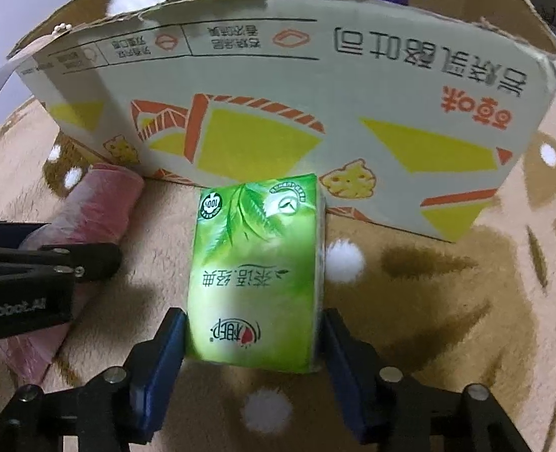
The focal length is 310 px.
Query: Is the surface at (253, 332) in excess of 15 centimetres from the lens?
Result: No
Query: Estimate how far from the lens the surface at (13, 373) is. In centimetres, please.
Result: 11.6 centimetres
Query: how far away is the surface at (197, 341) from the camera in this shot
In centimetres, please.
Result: 10.4 centimetres
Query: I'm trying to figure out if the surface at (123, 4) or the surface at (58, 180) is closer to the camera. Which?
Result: The surface at (123, 4)
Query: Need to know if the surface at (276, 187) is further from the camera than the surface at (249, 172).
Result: No
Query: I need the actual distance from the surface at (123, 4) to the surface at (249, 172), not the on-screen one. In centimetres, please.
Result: 9.9 centimetres
